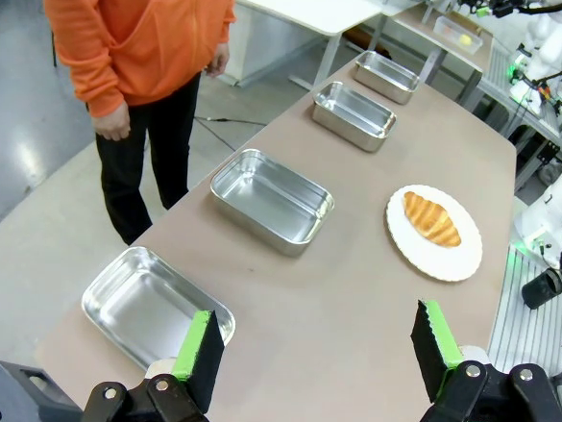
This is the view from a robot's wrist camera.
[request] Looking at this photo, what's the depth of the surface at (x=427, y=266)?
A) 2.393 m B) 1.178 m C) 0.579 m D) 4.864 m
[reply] C) 0.579 m
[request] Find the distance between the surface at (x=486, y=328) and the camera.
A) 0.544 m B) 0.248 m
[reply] A) 0.544 m
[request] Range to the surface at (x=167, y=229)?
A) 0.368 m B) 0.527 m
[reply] B) 0.527 m
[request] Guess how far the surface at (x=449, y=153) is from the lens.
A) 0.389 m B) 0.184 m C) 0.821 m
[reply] C) 0.821 m
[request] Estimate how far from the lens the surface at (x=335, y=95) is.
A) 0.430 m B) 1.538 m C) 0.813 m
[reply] C) 0.813 m
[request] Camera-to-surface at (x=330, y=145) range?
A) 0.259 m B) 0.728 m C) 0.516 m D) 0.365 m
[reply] B) 0.728 m
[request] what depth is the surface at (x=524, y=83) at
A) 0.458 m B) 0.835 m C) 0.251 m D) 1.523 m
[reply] D) 1.523 m
